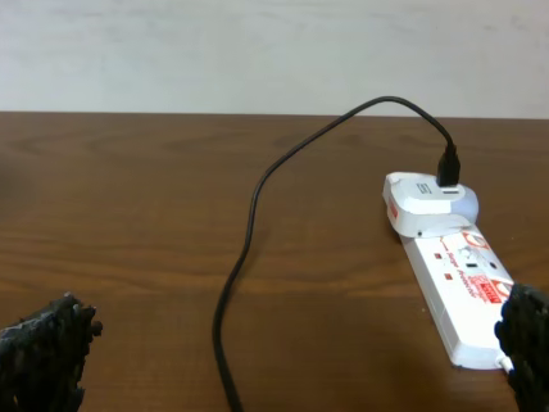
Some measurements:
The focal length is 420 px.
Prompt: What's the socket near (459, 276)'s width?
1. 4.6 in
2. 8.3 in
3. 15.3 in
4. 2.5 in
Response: 4

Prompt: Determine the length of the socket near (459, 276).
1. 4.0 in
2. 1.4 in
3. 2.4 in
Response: 1

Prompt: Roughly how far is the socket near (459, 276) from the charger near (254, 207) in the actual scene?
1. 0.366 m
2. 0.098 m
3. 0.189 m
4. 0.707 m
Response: 3

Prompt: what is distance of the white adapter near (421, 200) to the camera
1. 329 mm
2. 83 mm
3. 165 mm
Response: 1

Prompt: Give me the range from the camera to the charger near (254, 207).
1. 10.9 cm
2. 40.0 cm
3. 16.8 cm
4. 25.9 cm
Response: 2

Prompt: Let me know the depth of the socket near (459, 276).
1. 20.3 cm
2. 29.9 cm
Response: 2

